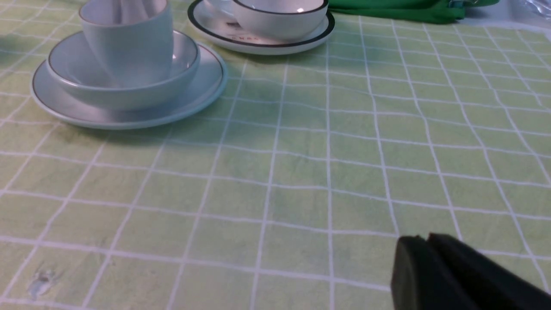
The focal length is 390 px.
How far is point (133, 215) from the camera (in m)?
0.277
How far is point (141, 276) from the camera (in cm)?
24.2
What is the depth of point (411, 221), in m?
0.292
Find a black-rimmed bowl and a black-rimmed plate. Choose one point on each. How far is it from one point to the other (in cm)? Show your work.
Black-rimmed bowl: at (279, 17), depth ≈ 41.9 cm
Black-rimmed plate: at (275, 47), depth ≈ 44.7 cm
Difference in the image plane ≈ 2.4 cm
Depth difference = 44.7 − 41.9 = 2.8 cm
Total distance = √(difference in the image plane² + depth difference²) = √(2.4² + 2.8²) = 3.7 cm
